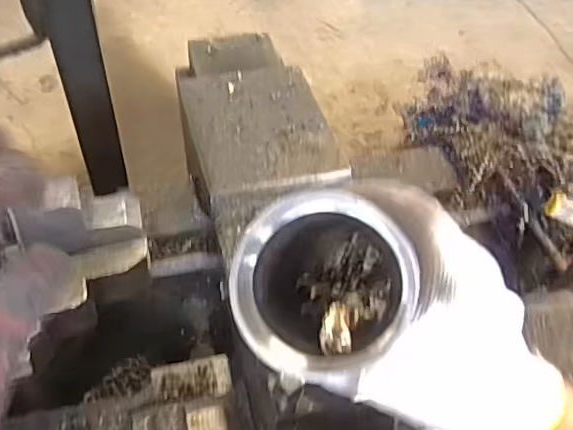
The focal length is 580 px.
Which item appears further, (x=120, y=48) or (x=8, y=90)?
(x=120, y=48)

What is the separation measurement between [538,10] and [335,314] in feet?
9.269

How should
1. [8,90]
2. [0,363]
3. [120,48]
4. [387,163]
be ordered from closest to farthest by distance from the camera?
[0,363] → [387,163] → [8,90] → [120,48]

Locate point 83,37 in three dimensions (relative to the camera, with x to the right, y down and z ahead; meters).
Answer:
(-0.338, -0.296, 0.968)

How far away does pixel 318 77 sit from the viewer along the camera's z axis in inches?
91.23

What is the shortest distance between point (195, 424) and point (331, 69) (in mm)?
1936

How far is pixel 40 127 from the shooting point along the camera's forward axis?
2036 millimetres

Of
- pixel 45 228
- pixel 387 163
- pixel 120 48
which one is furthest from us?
pixel 120 48

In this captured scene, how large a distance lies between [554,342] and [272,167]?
0.373m

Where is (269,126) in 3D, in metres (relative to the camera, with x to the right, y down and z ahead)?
(-0.023, -0.118, 0.776)

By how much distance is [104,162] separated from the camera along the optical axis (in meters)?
1.096

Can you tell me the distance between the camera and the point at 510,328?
30.7 cm

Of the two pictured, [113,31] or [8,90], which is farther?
[113,31]

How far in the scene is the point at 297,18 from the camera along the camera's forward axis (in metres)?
2.444

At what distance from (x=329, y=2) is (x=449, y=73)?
69.47 inches

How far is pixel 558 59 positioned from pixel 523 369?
2.101m

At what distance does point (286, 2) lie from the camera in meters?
2.495

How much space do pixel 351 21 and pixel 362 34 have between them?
0.086 m

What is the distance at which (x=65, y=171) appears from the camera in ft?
6.866

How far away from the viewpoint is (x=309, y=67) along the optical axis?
2.329 m

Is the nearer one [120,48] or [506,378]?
[506,378]

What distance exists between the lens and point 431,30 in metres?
2.402

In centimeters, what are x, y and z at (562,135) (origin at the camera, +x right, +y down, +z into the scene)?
(40.9, -11.8, 86.6)
